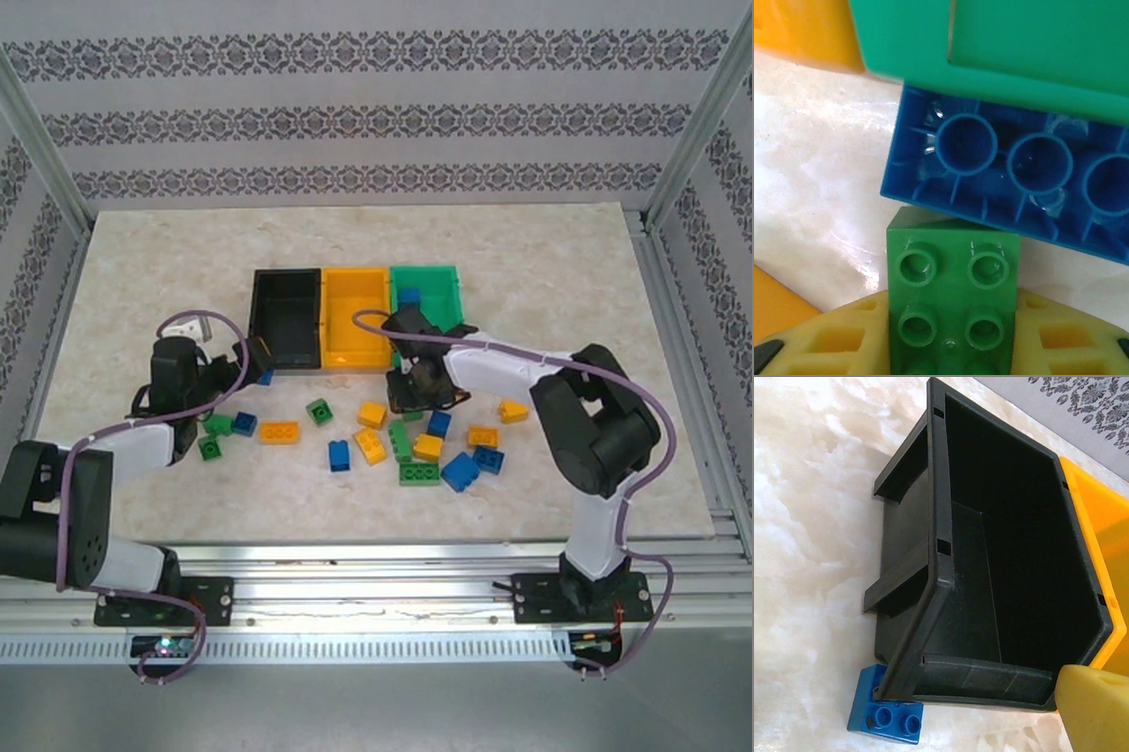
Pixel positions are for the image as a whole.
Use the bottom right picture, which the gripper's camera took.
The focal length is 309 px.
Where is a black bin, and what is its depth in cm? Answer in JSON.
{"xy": [992, 533], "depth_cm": 26.7}
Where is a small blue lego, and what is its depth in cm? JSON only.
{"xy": [886, 718], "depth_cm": 14.6}
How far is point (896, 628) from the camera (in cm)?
15.9
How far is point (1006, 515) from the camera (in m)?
0.257
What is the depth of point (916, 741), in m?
0.150
